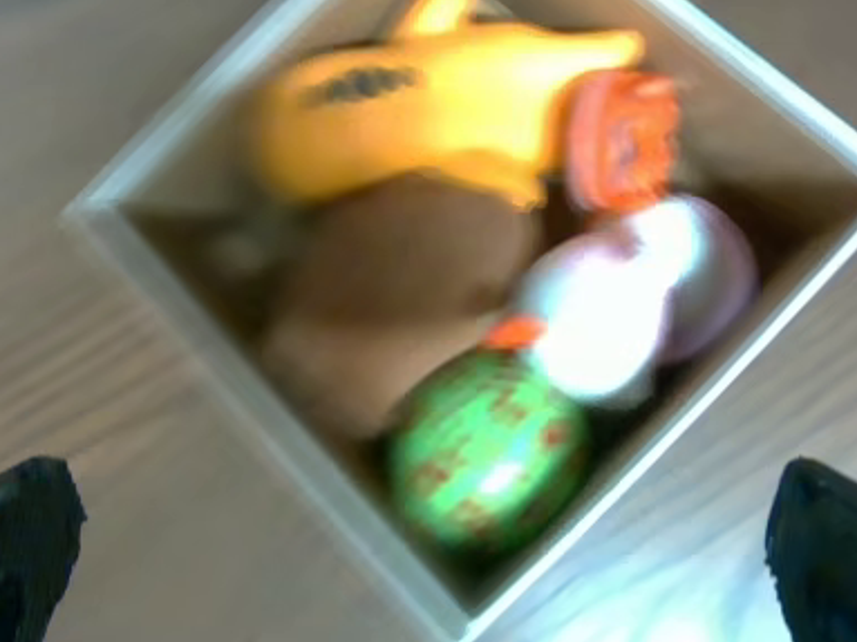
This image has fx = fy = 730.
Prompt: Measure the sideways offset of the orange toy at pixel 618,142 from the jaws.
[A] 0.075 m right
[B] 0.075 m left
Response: [A]

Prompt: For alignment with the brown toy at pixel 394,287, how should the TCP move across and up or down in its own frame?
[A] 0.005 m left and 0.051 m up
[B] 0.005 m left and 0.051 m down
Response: [B]

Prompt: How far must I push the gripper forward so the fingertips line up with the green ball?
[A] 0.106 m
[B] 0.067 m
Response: [A]

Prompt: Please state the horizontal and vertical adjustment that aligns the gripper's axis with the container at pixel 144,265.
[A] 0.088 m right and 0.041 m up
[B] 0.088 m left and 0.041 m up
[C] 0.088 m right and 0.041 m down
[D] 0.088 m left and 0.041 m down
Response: [D]

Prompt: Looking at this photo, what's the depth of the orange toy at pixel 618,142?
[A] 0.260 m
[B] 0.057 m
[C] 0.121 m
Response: [A]

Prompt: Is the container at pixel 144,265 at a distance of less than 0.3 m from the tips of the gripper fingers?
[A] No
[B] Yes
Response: [B]

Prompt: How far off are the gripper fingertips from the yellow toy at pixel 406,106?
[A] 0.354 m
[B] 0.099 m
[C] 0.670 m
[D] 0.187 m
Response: [D]

